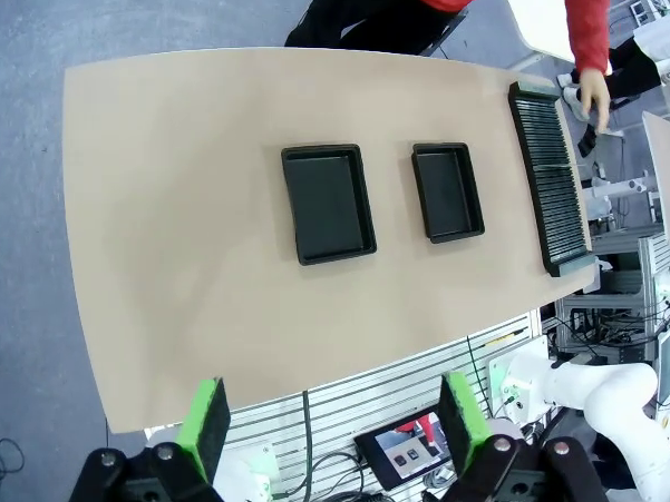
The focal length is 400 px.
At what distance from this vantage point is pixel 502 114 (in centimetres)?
86.3

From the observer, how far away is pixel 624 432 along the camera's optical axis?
0.61 metres

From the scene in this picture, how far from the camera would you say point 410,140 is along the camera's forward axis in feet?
2.46

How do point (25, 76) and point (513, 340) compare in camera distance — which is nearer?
point (513, 340)

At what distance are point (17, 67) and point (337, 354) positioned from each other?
5.404 feet

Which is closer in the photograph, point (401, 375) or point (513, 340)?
point (401, 375)

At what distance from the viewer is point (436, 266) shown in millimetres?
754

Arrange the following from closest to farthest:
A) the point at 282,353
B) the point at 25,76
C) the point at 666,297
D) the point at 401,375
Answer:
the point at 282,353 → the point at 401,375 → the point at 25,76 → the point at 666,297

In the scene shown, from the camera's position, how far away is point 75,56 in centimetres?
122.6

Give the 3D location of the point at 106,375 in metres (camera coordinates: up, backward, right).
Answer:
(-0.186, -0.515, -0.344)

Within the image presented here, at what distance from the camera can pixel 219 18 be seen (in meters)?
1.47

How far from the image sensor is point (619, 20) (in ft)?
10.02

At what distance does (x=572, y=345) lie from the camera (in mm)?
1968

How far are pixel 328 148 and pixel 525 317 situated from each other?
75.5cm

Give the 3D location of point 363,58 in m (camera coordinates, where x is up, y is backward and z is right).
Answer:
(0.378, -0.723, 0.057)

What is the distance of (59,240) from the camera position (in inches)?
47.29

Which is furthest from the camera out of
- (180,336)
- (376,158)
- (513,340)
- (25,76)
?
(25,76)

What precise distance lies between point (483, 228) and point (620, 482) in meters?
2.41

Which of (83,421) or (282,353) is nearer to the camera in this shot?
(282,353)

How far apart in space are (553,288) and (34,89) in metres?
1.89

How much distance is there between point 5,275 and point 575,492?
5.345ft

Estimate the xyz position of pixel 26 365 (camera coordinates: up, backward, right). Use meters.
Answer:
(-0.414, -1.114, -1.134)

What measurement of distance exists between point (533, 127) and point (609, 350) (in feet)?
5.38
